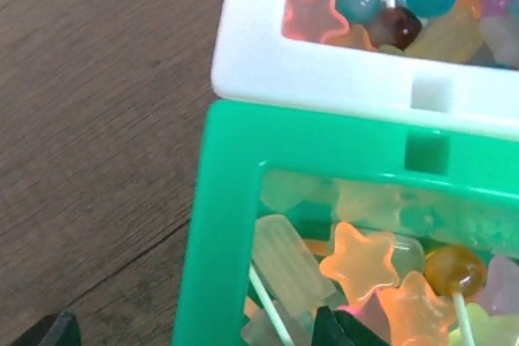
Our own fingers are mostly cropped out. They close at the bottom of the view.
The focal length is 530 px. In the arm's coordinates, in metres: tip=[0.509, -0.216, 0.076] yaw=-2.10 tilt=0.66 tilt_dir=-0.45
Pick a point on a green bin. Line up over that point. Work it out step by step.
Green bin: at (223, 228)
Spot straight below the gripper: (198, 343)
Offset right in the image: about 0.006 m
Offset up in the image: about 0.020 m
Image right, in the arm's axes = (cos(yaw), sin(yaw)) = (cos(-2.10), sin(-2.10)) = (-0.505, -0.863)
Image up, in the arm's axes = (-sin(yaw), cos(yaw)) = (0.863, -0.505)
Move = offset right * image right + offset up * image up = 0.006 * (-0.505, -0.863) + 0.020 * (0.863, -0.505) = (0.014, -0.015) m
New position = tip + move = (0.509, -0.216) + (0.014, -0.015) = (0.523, -0.231) m
Length of the move = sqrt(0.014^2 + (-0.015)^2) = 0.021 m
Lined up already (within 0.02 m)? 0.021 >= 0.02, so no
